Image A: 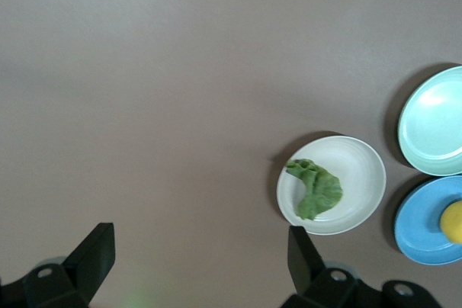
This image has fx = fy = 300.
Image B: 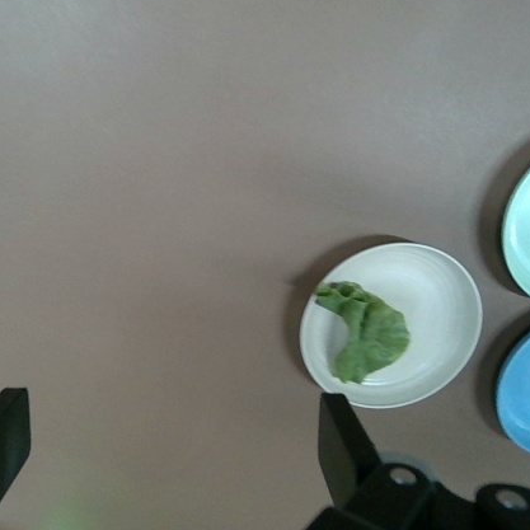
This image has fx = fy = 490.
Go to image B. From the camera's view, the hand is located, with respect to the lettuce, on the left.
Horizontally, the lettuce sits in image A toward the right.
